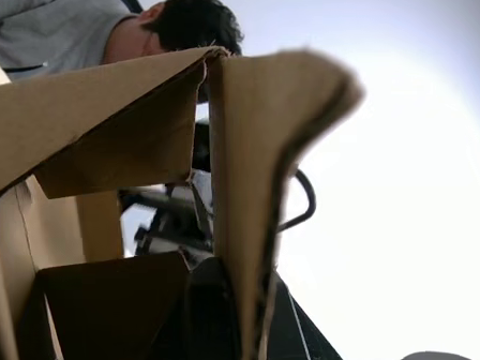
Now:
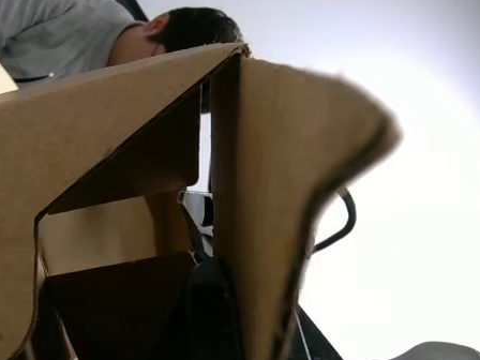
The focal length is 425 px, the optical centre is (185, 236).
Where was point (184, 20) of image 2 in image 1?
[179, 9]
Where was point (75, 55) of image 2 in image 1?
[70, 45]
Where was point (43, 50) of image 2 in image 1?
[37, 39]
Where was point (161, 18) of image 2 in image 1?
[156, 7]
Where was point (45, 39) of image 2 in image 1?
[38, 26]
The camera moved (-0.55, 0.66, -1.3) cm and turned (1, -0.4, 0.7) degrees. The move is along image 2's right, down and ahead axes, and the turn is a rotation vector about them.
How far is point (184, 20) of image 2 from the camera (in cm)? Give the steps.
Same point in image 1: (179, 9)
Lens distortion: small
With the camera's turn undone = (179, 9) rotated by (-1, 0.4, -0.7) degrees = (179, 19)
Parallax in x = 179 - 184 = -5 px, too small to triangulate
Depth ≈ 90.2 cm
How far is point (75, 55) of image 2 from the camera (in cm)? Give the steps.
Same point in image 1: (70, 45)
Lens distortion: small
With the camera's turn undone = (70, 45) rotated by (-1, 0.4, -0.7) degrees = (72, 56)
Parallax in x = 72 - 75 = -3 px, too small to triangulate
Depth ≈ 92.6 cm
